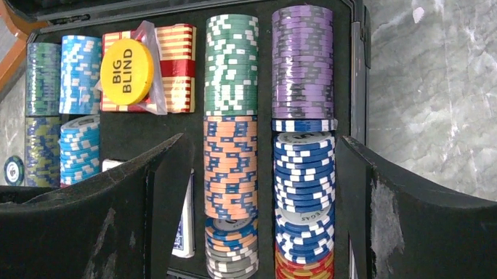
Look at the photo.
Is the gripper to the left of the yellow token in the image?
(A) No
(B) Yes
A
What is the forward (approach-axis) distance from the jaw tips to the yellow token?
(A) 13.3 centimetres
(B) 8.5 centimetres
B
